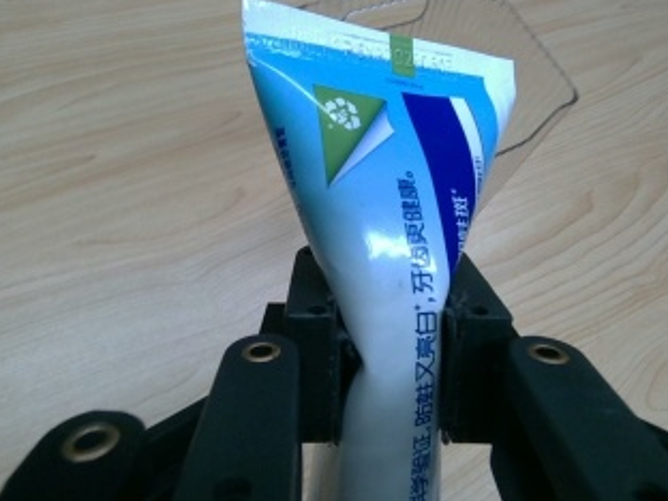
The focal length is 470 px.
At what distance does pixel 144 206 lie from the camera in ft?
0.903

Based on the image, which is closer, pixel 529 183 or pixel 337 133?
pixel 337 133

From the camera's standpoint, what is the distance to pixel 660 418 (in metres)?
0.260

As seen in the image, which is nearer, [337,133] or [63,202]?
[337,133]

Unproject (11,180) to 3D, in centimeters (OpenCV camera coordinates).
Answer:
(-18.9, -4.1, 27.0)

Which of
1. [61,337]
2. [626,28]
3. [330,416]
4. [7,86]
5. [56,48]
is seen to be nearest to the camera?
[330,416]

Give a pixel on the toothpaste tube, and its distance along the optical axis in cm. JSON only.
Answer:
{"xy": [392, 243], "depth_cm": 7.8}

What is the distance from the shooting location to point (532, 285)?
0.289 m

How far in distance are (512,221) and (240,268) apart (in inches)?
7.12

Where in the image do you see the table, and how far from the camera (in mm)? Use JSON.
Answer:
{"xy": [39, 210], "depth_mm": 264}

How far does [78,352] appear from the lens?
0.231 meters

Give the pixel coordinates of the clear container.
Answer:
[532,61]

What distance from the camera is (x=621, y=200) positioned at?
33.3 cm

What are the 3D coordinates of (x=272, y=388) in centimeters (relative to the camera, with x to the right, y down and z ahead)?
(-0.8, 1.9, 6.3)

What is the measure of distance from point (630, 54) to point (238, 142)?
369 mm

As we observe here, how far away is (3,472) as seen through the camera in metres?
0.202

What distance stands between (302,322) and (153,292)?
7.85 inches

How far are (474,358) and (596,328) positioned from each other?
247mm

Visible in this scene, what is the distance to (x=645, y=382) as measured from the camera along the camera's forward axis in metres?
0.269

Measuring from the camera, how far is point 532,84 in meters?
0.236
